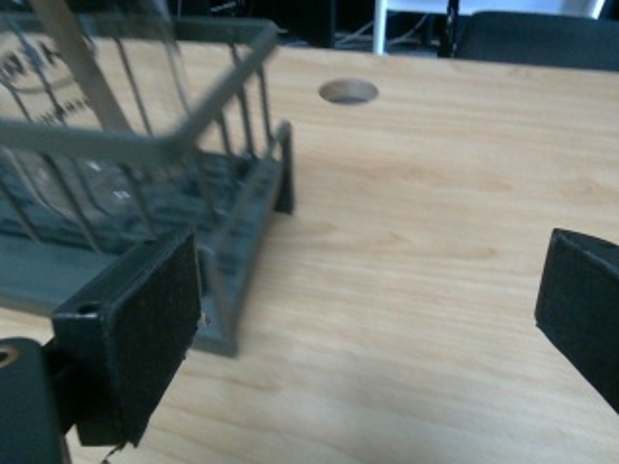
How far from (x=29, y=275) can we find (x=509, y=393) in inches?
8.21

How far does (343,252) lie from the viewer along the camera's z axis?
0.215 m

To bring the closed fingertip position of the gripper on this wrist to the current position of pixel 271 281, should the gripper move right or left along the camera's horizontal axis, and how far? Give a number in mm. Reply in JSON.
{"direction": "left", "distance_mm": 31}

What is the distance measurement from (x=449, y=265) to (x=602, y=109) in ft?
0.711

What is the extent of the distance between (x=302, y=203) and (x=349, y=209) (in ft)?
0.089

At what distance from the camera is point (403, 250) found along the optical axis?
0.214 metres

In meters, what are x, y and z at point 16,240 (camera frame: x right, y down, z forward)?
(-0.138, 0.004, 0.203)

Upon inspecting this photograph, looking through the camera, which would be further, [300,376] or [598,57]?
[598,57]

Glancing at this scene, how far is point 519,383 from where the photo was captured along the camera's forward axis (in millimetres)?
161

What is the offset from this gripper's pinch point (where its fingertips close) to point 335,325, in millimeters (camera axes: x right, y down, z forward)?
(-2, 35, 72)

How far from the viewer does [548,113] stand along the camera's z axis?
0.309 metres

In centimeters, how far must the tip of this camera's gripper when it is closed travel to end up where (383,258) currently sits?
10.2

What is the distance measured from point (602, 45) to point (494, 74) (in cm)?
66.0

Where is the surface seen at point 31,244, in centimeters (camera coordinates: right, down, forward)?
(-13.0, 0.6, 20.1)

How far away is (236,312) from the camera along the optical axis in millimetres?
176

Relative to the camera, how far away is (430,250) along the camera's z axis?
21.4cm

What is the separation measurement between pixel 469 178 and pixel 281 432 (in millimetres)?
181

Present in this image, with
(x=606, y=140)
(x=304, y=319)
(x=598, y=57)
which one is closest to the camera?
(x=304, y=319)

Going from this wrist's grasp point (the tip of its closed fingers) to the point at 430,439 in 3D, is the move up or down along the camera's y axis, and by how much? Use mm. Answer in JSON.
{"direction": "down", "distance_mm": 68}

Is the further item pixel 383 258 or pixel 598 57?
pixel 598 57

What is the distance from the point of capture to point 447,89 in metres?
0.341

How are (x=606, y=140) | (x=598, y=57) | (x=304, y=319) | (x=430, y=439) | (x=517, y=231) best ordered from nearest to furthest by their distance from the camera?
(x=430, y=439)
(x=304, y=319)
(x=517, y=231)
(x=606, y=140)
(x=598, y=57)

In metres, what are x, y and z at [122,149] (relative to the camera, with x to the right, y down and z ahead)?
(-0.050, -0.022, 0.115)

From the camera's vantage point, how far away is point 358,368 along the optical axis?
0.170 meters

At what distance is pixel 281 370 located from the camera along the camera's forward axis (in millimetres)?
171

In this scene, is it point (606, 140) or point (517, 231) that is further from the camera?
point (606, 140)

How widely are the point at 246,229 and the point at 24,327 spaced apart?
0.353ft
